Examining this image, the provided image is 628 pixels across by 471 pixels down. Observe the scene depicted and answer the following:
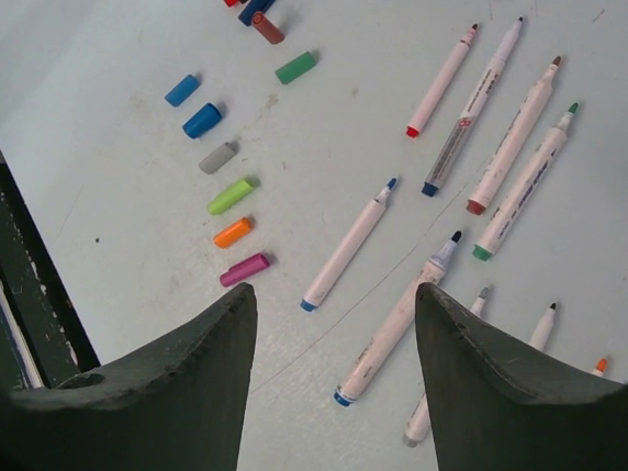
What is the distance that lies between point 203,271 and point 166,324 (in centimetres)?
5.6

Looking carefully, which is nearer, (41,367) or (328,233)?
(328,233)

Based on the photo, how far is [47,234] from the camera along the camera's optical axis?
1.559 feet

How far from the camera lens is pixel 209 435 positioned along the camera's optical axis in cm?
9.4

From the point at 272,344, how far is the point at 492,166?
0.20 m

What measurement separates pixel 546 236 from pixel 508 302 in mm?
47

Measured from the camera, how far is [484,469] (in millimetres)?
78

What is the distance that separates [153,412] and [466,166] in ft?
0.93

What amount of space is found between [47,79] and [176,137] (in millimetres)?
196

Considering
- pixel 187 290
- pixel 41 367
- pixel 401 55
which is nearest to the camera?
pixel 401 55

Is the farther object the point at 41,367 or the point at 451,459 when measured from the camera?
the point at 41,367

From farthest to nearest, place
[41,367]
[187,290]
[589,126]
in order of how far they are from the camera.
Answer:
[41,367] → [187,290] → [589,126]

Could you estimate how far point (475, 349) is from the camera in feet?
0.29

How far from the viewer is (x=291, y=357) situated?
0.35m

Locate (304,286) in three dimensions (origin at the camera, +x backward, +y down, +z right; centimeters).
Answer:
(-35.0, 3.7, -0.6)

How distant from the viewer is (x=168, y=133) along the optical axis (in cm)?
42.5

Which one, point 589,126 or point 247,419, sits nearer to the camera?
point 589,126

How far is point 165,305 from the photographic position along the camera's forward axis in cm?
40.3

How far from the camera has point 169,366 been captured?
0.279 feet

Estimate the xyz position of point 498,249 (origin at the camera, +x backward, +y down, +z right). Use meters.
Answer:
(-0.295, 0.009, 0.118)

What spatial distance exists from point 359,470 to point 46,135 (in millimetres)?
439

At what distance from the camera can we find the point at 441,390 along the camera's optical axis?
108mm

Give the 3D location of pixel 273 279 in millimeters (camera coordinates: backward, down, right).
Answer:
(-361, 33, -30)
